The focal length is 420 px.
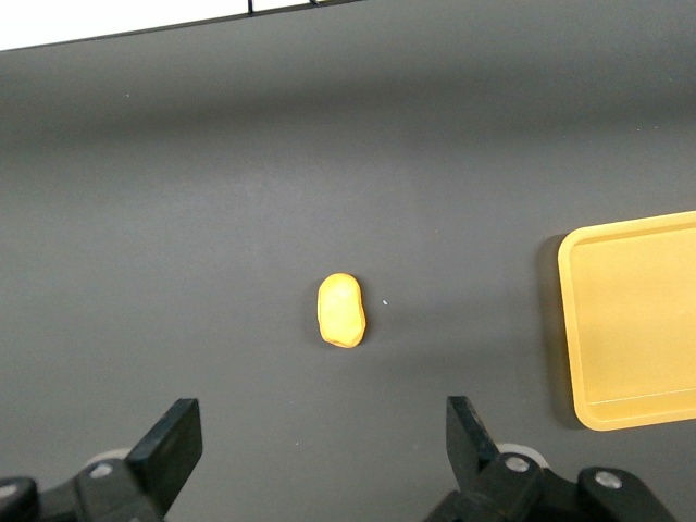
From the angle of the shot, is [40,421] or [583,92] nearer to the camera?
[583,92]

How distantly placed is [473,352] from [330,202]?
0.28 metres

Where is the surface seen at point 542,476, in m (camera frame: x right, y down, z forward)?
(0.046, 0.051, 0.101)

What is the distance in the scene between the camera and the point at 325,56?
537 millimetres

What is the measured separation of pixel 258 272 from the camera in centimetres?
55.8

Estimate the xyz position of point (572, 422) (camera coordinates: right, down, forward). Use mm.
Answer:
(301, 213, 568)

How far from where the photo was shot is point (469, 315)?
559 mm

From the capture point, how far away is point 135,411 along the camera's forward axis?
572 millimetres

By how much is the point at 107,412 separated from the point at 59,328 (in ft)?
0.43

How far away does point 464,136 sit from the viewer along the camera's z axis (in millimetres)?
543

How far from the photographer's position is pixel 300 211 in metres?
0.55

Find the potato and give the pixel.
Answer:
[343, 310]

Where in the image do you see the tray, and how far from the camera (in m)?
[636, 315], 0.553 m

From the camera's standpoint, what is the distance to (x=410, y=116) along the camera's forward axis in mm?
541

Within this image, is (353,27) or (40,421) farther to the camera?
(40,421)

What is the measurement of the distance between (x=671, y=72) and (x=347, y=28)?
0.42 meters

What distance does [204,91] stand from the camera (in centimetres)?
54.1

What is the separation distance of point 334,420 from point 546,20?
1.937 ft
